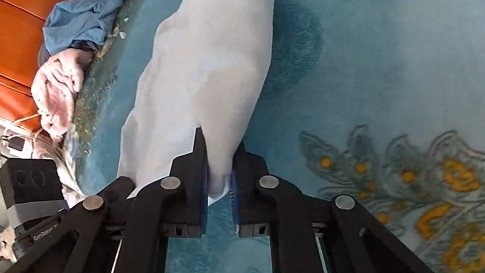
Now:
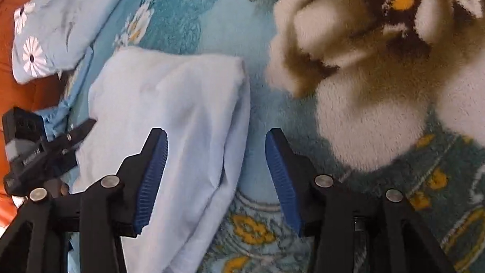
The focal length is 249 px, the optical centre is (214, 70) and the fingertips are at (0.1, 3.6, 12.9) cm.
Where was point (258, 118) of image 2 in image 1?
[482, 71]
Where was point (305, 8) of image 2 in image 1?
out of view
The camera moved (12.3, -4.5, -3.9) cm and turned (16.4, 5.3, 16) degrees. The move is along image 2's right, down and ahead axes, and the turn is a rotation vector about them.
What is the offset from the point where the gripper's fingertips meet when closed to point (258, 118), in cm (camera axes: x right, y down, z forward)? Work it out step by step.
Same point in image 1: (482, 71)
Lens distortion: too large to triangulate
Depth ≈ 13.6 cm
Right of the camera = (x − centre x) × depth / focal length = (258 − 214) × 13.6 / 249 = 2.4 cm
Down from the camera = (y − centre y) × depth / focal length = (118 − 70) × 13.6 / 249 = 2.6 cm
Offset = (right, down, depth) − fingertips = (2.4, 2.6, 13.6) − (0.1, 3.6, 12.9) = (2.3, -1.0, 0.7) cm
Is that point where the fingertips would close? maybe
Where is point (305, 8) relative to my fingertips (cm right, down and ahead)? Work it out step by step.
Same point in image 1: out of view, so can't triangulate
Depth ≈ 13.5 cm
Right of the camera ≈ 5.3 cm
Down from the camera ≈ -3.6 cm
Offset = (right, down, depth) − fingertips = (5.3, -3.6, 13.5) − (0.1, 3.6, 12.9) = (5.2, -7.2, 0.6) cm
Is that point where the fingertips would close? no
